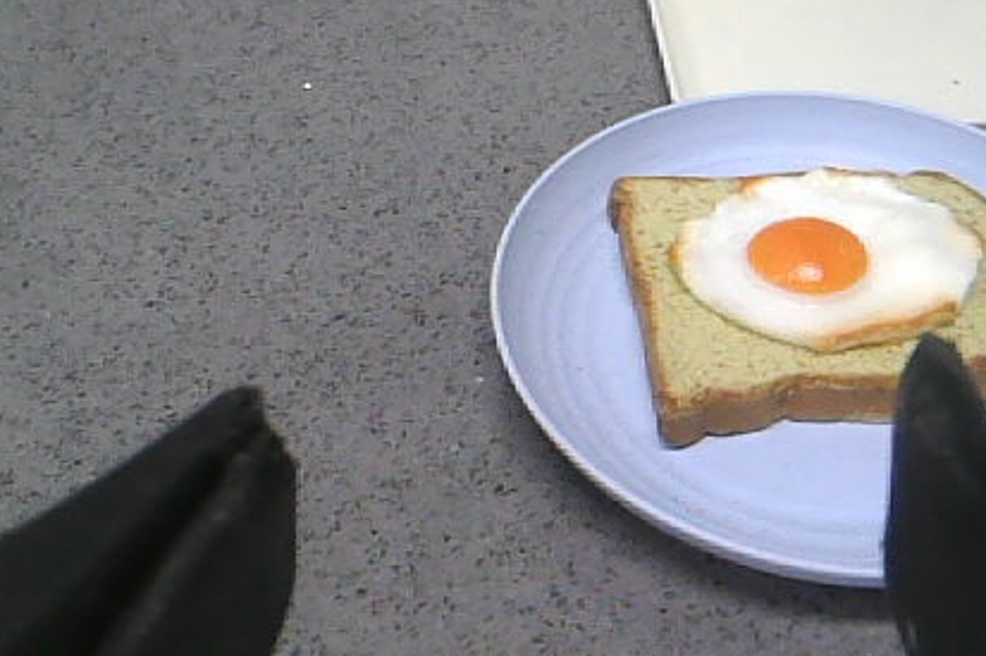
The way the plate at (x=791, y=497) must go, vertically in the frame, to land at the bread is up.
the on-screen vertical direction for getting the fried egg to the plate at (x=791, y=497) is down
